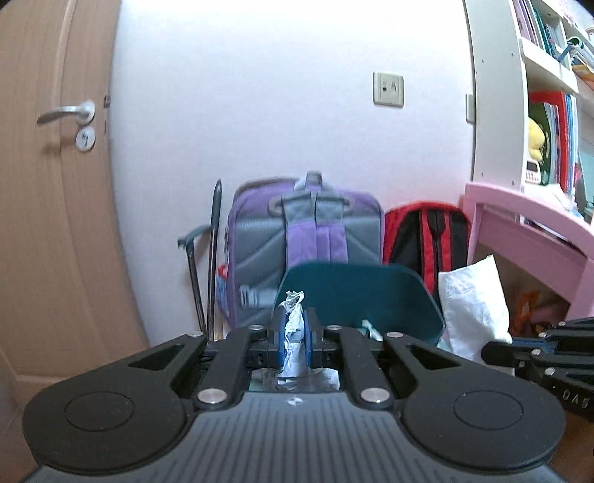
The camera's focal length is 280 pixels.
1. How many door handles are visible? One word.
One
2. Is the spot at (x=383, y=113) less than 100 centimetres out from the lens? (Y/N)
Y.
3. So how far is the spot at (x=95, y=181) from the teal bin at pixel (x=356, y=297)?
The direct distance between the spot at (x=95, y=181) and the teal bin at pixel (x=356, y=297) works out to 62.0 centimetres.
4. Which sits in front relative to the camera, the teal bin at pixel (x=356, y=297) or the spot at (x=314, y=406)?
From the camera's viewpoint, the closer of the teal bin at pixel (x=356, y=297) and the spot at (x=314, y=406) is the spot at (x=314, y=406).
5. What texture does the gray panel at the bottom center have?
Parallel ridges
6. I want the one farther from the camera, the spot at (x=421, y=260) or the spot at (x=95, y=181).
Of the two, the spot at (x=421, y=260) and the spot at (x=95, y=181), the farther is the spot at (x=421, y=260).
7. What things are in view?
A door, backpacks, a dark teal bin, crumpled white material, a pink chair-like piece of furniture, a bookshelf and a black gripper.
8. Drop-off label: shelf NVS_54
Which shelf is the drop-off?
Shelf NVS_54
